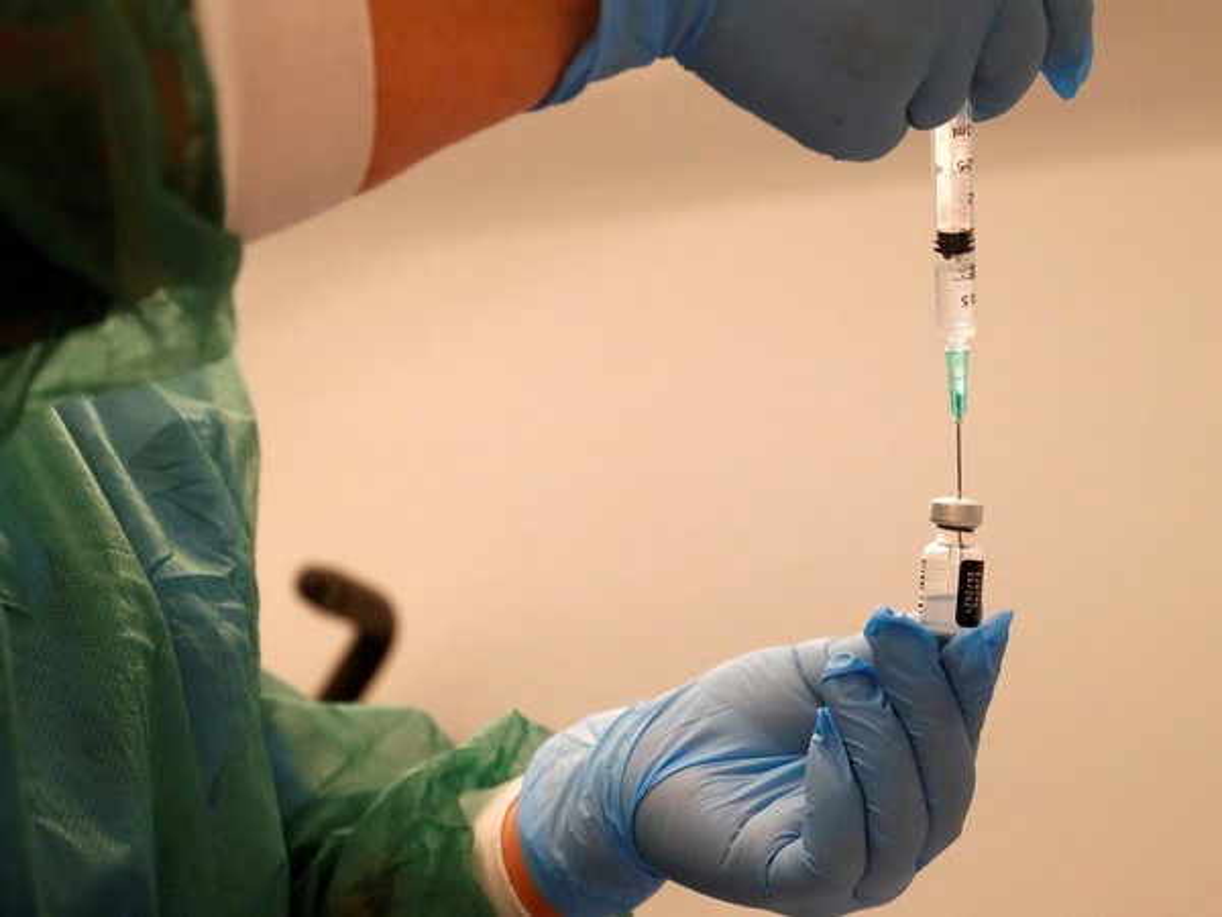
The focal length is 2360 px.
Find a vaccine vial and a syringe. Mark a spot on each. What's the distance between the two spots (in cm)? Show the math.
Vaccine vial: at (952, 567), depth ≈ 57.8 cm
Syringe: at (954, 251), depth ≈ 59.2 cm
Offset across the image ≈ 7.9 cm
Depth offset = 59.2 - 57.8 = 1.4 cm
Straight-line distance = √(offset across the image² + depth offset²) = √(7.9² + 1.4²) = 8.0 cm
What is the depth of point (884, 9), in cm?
50.6
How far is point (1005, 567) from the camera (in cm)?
75.8
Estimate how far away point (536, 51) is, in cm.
48.6
